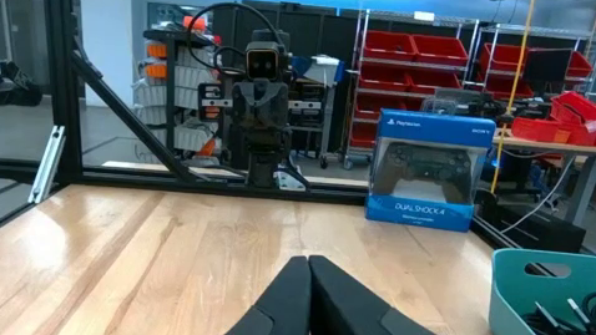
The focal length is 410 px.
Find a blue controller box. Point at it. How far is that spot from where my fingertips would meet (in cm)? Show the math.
Where the fingertips would meet: pixel (304, 271), depth ≈ 10.9 cm
Blue controller box: pixel (432, 146), depth ≈ 63.1 cm
Ahead = object depth − fingertip depth = 63.1 − 10.9 = 52.2 cm
Right of the fingertips ≈ 25.0 cm
Down from the fingertips ≈ -10.7 cm
Total distance = √(ahead² + right² + down²) = √(52.2² + 25.0² + (-10.7)²) = 58.9 cm
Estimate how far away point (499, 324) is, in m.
0.38
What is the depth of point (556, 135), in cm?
226.7
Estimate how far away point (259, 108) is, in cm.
53.7
